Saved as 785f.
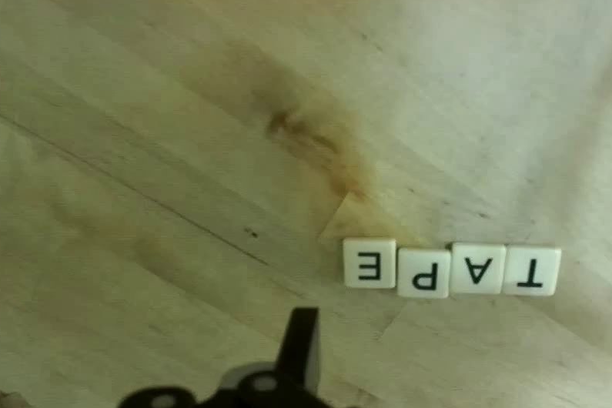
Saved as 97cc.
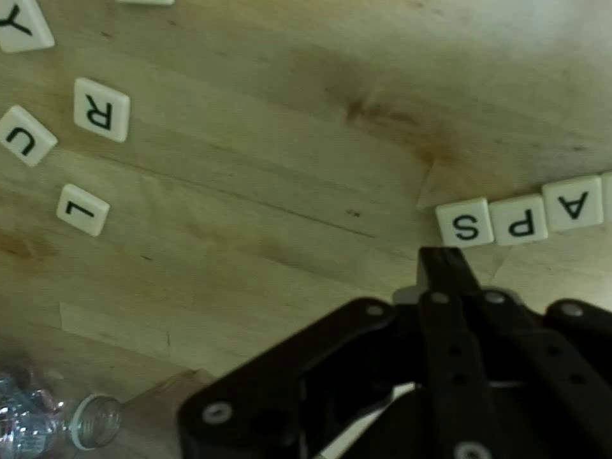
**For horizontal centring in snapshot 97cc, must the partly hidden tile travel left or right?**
left

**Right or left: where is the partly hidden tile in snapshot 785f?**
right

